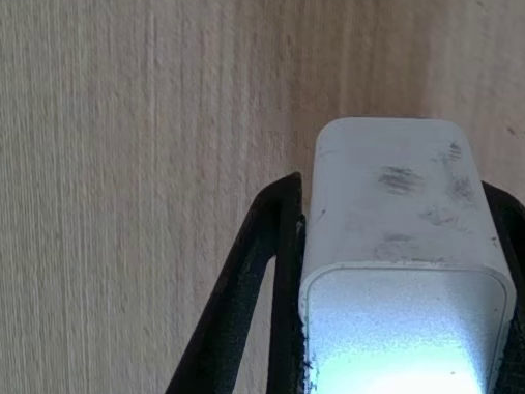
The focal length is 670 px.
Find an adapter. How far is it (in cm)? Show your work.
Position in the image: (406, 306)
Opposite edges: (300, 316), (511, 321)
Size in the image = √((511 − 300)² + (321 − 316)²) = 211 px
Physical size ≈ 3.1 cm
Depth = focal length × physical size / size in the image = 670 × 3.1 / 211 = 9.8 cm
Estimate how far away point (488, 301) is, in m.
0.096
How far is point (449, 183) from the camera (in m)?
0.110
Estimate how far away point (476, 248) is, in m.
0.097
